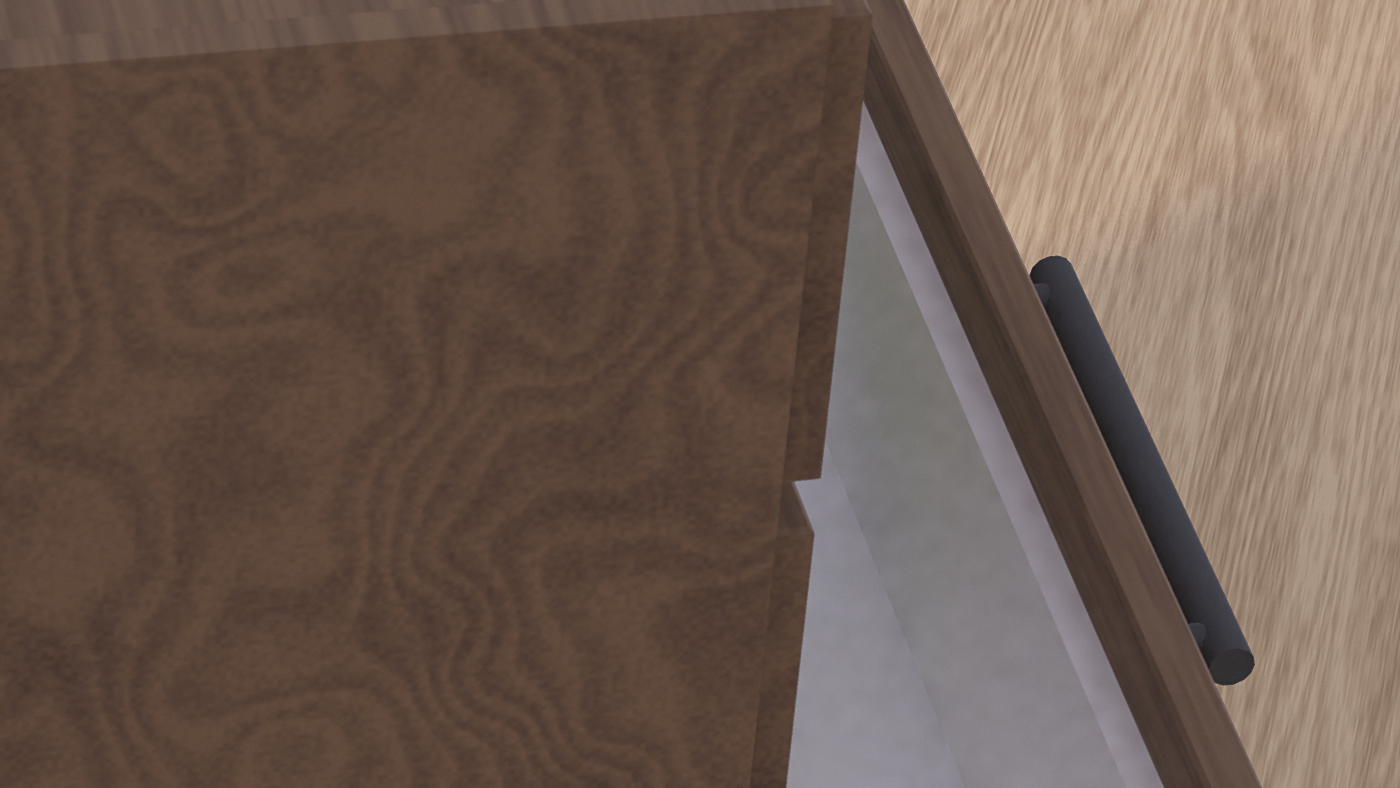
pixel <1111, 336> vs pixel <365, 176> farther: pixel <1111, 336>
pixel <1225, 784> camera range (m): 1.35
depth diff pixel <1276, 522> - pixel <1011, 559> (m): 0.54
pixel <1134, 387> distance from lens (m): 2.03
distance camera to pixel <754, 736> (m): 1.23
